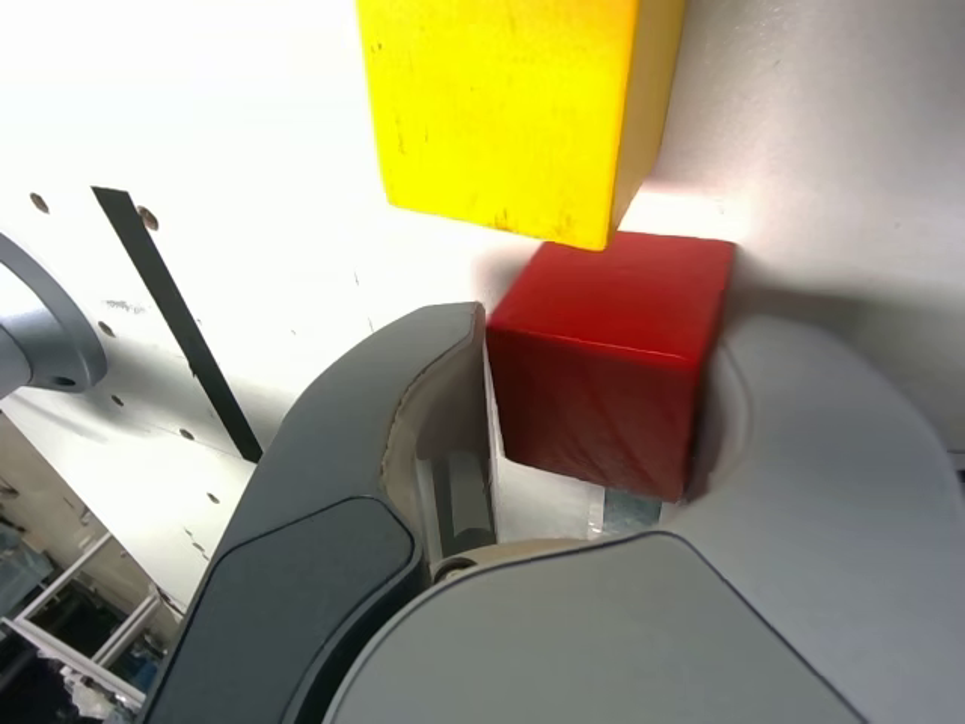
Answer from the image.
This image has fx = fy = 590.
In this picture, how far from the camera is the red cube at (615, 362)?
10.0 cm
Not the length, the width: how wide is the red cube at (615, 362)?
3.8 cm
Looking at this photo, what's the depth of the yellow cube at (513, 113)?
8.2 cm
